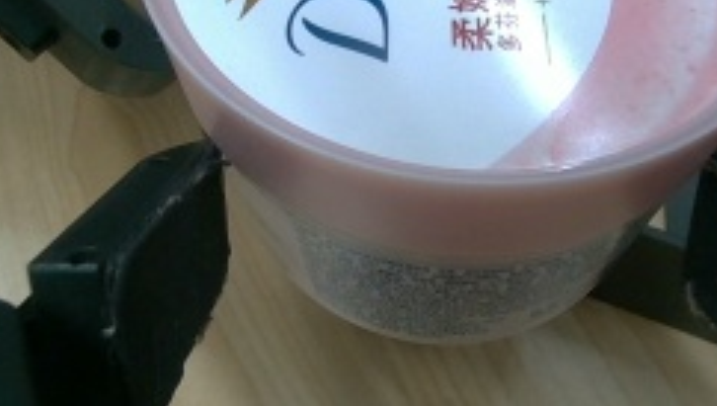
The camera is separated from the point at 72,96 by 22 centimetres.
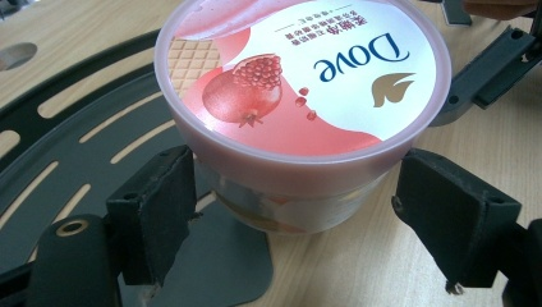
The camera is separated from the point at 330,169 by 6 centimetres.
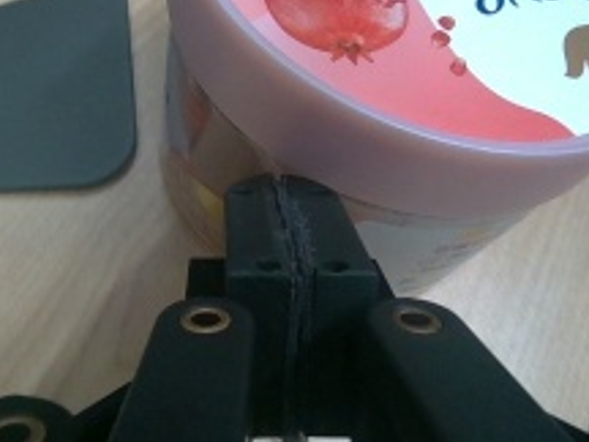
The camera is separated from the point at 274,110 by 8 centimetres.
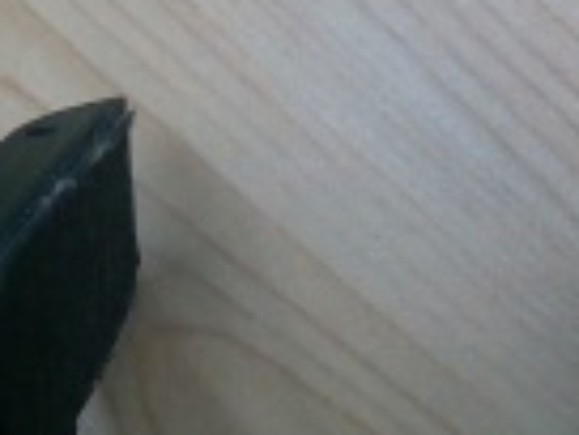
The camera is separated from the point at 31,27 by 12 centimetres.
